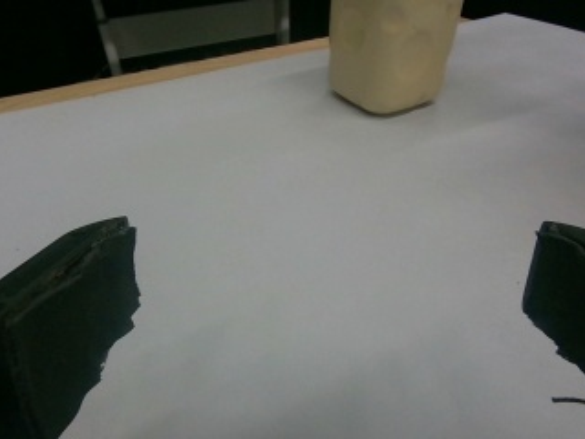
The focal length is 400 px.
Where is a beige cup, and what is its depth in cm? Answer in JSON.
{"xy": [390, 33], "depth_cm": 28.8}
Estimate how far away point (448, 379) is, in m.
0.16
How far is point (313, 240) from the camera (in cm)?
22.2
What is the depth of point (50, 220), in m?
0.23
